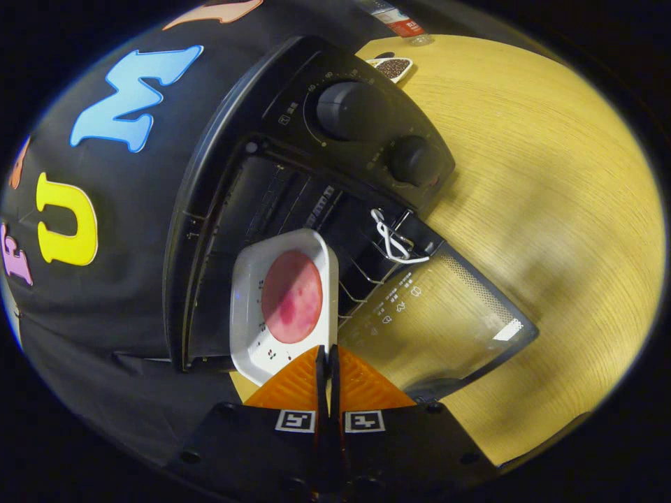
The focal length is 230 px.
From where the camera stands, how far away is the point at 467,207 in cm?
17.7

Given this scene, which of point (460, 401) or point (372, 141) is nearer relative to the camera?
point (372, 141)

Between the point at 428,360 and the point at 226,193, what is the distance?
0.216m

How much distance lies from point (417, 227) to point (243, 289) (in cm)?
18.6

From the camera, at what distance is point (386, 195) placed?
0.147 metres

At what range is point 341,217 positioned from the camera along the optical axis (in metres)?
0.240

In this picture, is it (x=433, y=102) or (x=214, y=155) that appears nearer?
(x=214, y=155)

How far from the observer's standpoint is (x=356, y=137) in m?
0.098

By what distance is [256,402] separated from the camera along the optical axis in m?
0.070

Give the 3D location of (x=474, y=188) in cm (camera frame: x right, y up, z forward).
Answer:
(12.9, 6.8, 17.3)

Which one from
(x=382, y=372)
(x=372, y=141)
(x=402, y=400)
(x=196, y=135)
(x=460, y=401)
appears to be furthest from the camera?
(x=196, y=135)

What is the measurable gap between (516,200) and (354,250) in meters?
0.167

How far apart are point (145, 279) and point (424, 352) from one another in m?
0.700

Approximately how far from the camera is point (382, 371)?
19.9 centimetres

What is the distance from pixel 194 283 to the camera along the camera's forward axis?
0.124m

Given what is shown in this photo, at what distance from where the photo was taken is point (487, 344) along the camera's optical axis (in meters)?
0.136

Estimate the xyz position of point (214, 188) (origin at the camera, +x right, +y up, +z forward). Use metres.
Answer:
(-0.058, 0.035, 0.093)
